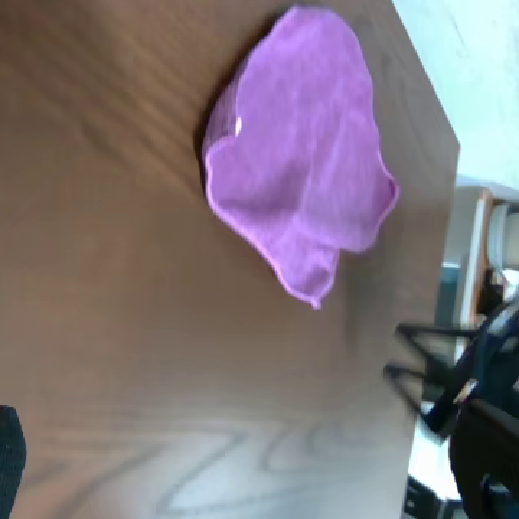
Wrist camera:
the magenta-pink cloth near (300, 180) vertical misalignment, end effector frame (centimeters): 4.8 down
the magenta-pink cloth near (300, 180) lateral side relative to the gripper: right
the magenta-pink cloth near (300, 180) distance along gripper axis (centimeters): 33.8
